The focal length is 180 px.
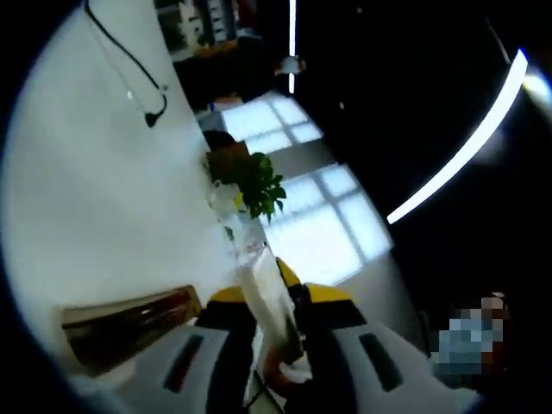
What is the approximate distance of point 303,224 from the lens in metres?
2.66

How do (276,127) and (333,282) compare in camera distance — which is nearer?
(333,282)

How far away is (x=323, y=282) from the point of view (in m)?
2.32

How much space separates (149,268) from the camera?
184mm

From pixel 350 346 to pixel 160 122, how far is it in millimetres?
539

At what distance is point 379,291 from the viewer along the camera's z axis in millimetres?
2260

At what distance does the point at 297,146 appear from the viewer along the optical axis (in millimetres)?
3214

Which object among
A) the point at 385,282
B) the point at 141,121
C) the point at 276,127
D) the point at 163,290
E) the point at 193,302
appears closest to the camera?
the point at 163,290

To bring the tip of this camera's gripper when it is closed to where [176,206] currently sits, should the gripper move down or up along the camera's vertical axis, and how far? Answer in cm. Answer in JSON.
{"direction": "up", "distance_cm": 4.7}

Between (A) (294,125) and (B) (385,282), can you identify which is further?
(A) (294,125)

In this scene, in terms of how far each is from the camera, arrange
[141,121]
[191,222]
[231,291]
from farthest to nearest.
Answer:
[191,222], [141,121], [231,291]

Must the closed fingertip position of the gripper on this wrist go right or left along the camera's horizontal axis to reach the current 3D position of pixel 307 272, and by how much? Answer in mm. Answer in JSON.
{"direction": "right", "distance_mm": 368}

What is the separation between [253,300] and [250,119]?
394.6cm

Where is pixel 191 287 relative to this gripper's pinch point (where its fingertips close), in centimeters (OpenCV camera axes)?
(-14.1, 8.1, 11.8)

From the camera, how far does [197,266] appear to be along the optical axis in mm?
358

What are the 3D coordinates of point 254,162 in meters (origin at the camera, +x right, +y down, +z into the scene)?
(-0.142, -0.230, 0.954)

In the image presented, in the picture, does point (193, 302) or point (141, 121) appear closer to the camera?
point (193, 302)

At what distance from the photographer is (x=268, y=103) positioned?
3735 millimetres

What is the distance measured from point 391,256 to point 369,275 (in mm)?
523

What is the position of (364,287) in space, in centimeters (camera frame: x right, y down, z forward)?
(123.9, 122.7, 229.2)

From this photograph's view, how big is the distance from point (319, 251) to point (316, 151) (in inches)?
70.16

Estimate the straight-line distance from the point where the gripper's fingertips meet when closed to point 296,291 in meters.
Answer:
0.14

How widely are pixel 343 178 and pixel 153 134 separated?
118.43 inches

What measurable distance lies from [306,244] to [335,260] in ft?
1.64

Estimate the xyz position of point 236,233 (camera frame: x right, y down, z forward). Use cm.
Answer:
(-27.7, 17.6, 110.0)

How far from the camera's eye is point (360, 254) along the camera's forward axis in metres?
2.50

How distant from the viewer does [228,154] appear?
99.1cm
